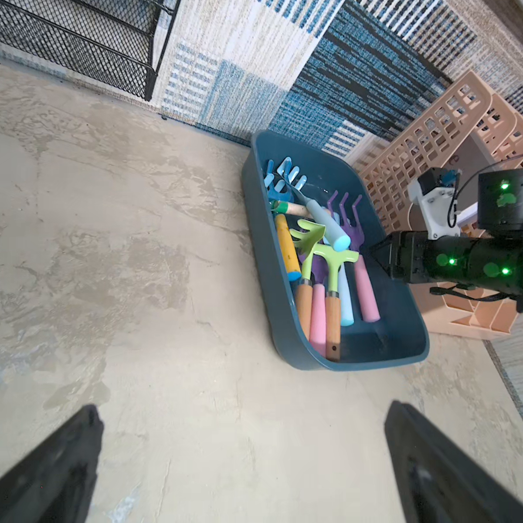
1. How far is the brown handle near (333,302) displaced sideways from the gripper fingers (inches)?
right: 4.6 inches
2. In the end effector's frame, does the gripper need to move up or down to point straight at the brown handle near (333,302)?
down
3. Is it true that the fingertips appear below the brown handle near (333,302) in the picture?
yes
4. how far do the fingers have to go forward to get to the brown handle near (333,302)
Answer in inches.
11.1 inches
